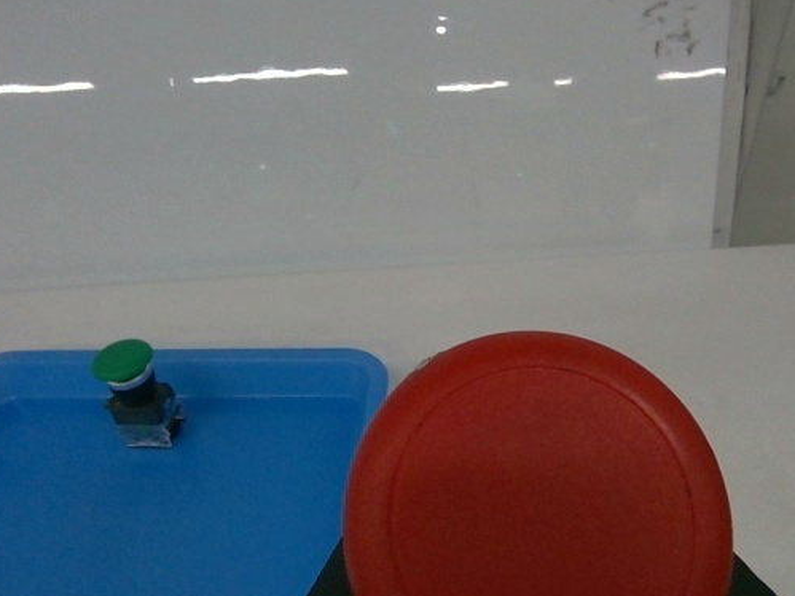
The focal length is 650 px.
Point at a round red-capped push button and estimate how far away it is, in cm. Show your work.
Pixel: (539, 525)
Edge pixels: (346, 507), (727, 507)
Apparent size = 727 - 346 = 381 px
Physical size ≈ 3.8 cm
Depth = focal length * physical size / apparent size = 650 * 3.8 / 381 = 6.5 cm
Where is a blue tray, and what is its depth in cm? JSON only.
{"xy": [93, 560], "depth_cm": 38.2}
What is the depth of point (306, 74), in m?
0.569
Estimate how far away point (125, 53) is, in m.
0.552
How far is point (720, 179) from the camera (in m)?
0.634
